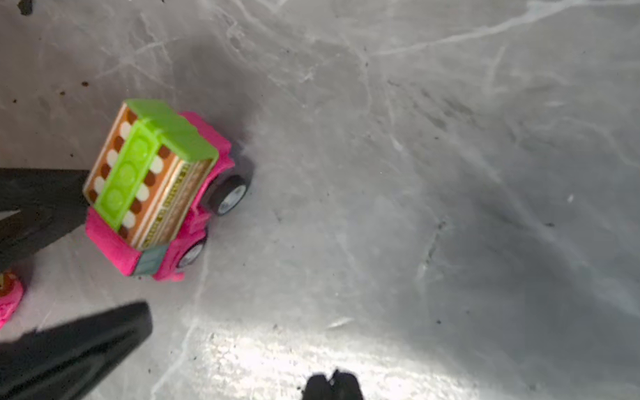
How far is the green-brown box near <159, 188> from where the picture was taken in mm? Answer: Approx. 120mm.
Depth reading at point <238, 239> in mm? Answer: Approx. 154mm.
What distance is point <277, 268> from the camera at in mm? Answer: Approx. 150mm.
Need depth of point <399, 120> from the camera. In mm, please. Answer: Approx. 131mm.
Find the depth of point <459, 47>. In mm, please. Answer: Approx. 123mm.
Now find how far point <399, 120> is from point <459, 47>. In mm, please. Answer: Approx. 25mm.
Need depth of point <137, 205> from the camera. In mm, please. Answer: Approx. 124mm.
